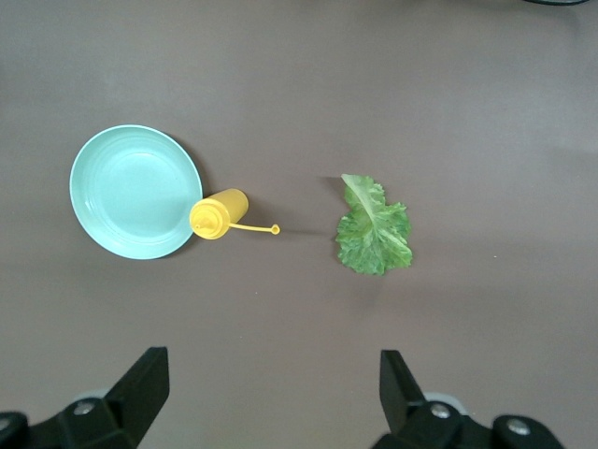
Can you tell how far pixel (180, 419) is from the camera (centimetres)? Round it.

64 cm

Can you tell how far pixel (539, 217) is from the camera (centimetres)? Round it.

54 cm

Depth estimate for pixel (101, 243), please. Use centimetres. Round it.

55 cm

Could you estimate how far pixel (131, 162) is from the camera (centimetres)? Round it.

54 cm

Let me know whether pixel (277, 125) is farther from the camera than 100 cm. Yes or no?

no

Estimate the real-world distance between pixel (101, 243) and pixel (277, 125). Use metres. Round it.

0.32 m

